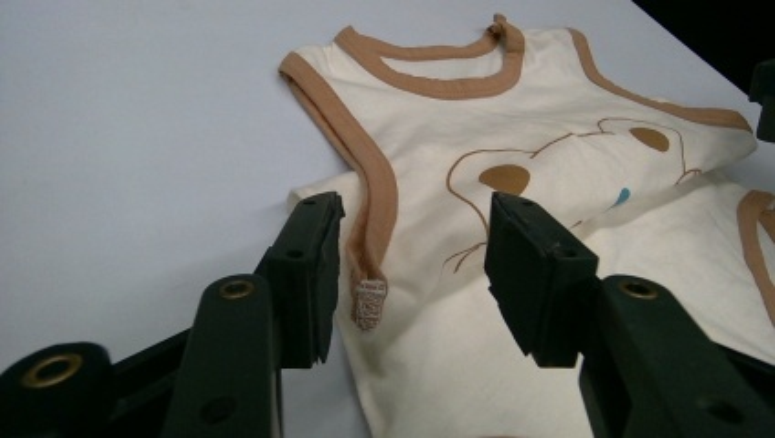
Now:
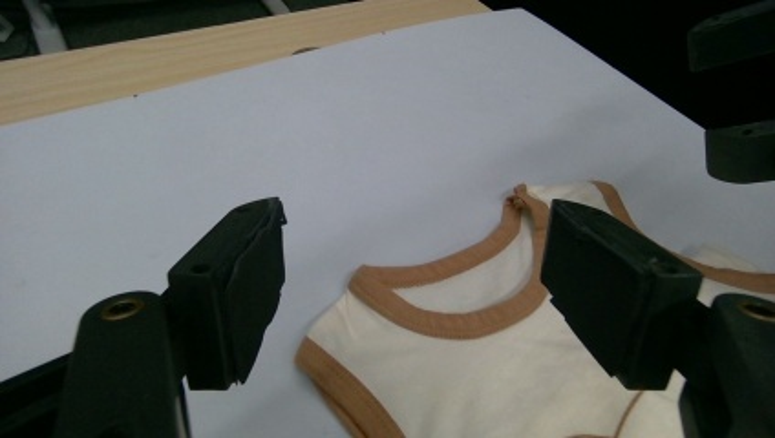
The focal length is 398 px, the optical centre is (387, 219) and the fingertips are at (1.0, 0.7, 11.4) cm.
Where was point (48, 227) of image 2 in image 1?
out of view
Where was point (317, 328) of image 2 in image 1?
[304, 49]
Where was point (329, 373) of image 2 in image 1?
[305, 73]
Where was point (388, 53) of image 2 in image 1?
out of view
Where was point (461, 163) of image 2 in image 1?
out of view
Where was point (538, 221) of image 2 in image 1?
[511, 45]
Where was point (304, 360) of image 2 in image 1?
[287, 61]
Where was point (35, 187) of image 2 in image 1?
out of view
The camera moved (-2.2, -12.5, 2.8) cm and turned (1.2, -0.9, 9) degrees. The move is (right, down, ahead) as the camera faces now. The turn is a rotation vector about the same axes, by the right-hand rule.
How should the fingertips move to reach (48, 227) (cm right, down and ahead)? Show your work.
Match in image 1: out of view, so can't triangulate
Depth ≈ 19.3 cm
Right of the camera ≈ -16.6 cm
Down from the camera ≈ 0.4 cm
Offset = (right, down, depth) − fingertips = (-16.6, 0.4, 19.3) − (1.0, 0.7, 11.4) = (-17.6, -0.3, 7.9) cm
If I closed now, would that point be between the fingertips? no
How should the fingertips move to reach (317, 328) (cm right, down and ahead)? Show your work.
Match in image 1: (304, 49)
Lens distortion: small
With the camera's turn undone = (304, 49) rotated by (-1.2, 0.9, -9) degrees = (287, 74)
Parallax in y = 74 − 328 = -254 px
Pixels from centre = 74 − 219 = -145 px
Depth = (focal length × move down − pixels from centre × move ahead) ÷ parallax = (398 × (-12.5) − (-145) × 2.8) ÷ (-254) = (-4975 − (-406)) ÷ (-254) = -4569 ÷ (-254) = 18.0 cm
Right of the camera = (x − centre x) × depth ÷ focal length = (317 − 387) × 18.0 ÷ 398 = -3.2 cm
Down from the camera = (y − centre y) × depth ÷ focal length = (328 − 219) × 18.0 ÷ 398 = 4.9 cm
Offset = (right, down, depth) − fingertips = (-3.2, 4.9, 18.0) − (1.0, 0.7, 11.4) = (-4.2, 4.2, 6.6) cm
If I closed now, would that point be between the fingertips? no
